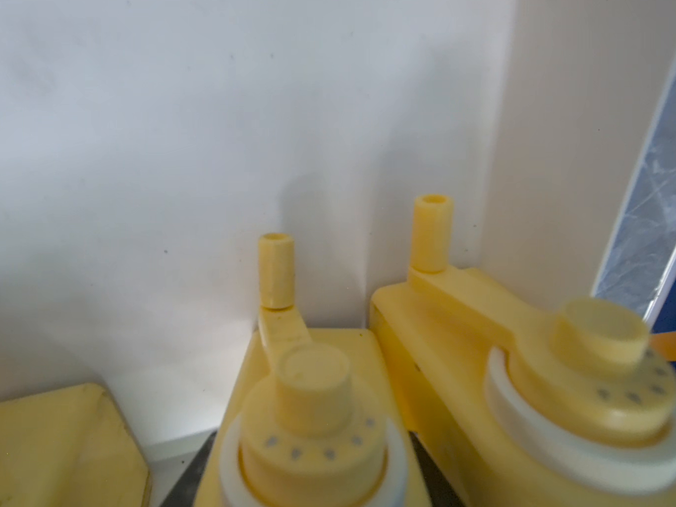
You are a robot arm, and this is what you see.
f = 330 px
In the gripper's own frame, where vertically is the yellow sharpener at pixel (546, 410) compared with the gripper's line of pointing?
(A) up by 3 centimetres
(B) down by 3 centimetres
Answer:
A
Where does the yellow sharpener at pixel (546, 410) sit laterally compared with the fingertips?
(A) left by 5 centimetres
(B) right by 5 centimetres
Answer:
B
